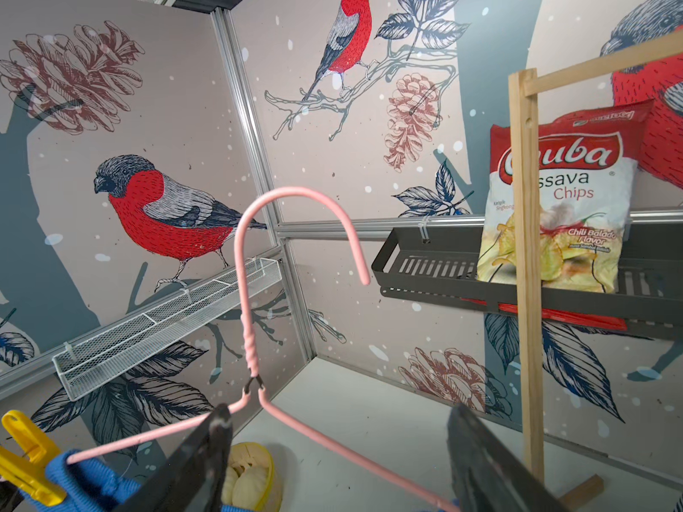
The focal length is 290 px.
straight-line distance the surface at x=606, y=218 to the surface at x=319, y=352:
0.827m
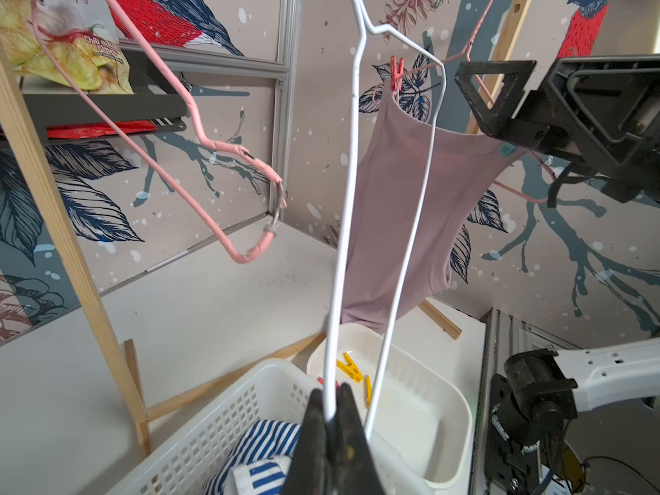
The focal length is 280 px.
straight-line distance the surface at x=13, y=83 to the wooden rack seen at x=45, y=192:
0.068m
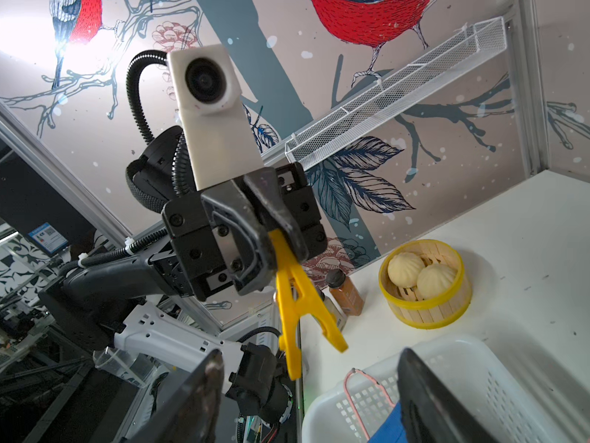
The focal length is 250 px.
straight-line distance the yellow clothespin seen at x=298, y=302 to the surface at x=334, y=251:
0.648m
